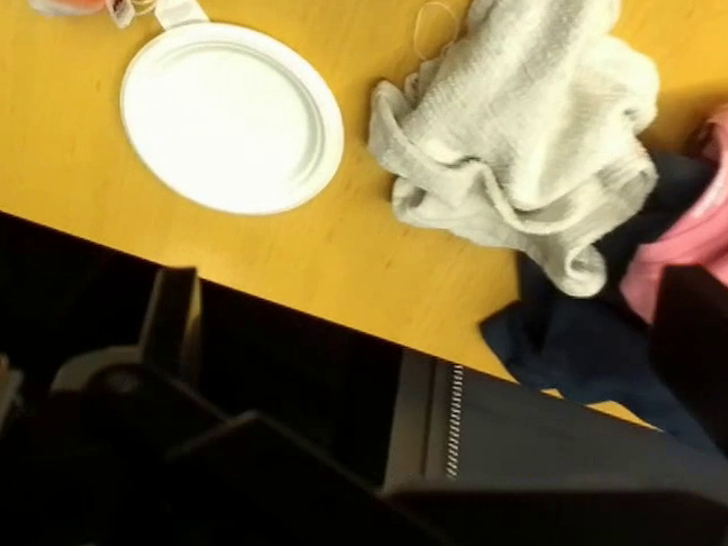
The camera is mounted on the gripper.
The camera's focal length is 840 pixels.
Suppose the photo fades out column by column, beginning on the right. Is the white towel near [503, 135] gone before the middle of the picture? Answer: Yes.
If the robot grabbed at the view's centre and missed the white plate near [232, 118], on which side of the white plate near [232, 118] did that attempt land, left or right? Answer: Right.
